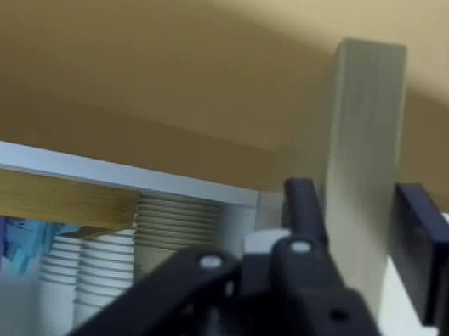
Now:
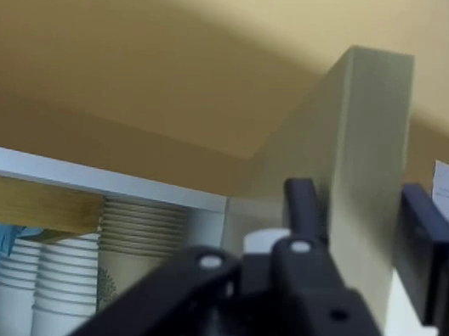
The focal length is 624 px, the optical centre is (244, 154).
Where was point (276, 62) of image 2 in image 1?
[313, 55]
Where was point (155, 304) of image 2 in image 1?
on the gripper
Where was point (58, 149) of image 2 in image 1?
[97, 148]
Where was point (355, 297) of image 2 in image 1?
on the gripper
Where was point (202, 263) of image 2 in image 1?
on the gripper
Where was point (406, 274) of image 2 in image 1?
on the gripper
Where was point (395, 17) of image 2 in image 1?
[436, 5]
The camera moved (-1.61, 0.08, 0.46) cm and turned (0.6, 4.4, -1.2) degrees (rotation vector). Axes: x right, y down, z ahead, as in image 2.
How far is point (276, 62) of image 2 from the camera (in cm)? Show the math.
In image 1: (313, 55)
Lens distortion: small
Corrected for the turn = (313, 55) rotated by (-0.6, -4.4, 1.2) degrees = (267, 63)
Disparity in x = 267 − 276 = -9 px, too small to triangulate
Estimated depth ≈ 105.2 cm
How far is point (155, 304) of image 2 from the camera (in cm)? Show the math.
In image 1: it moves with the camera, so can't triangulate
Estimated depth ≈ 10.7 cm
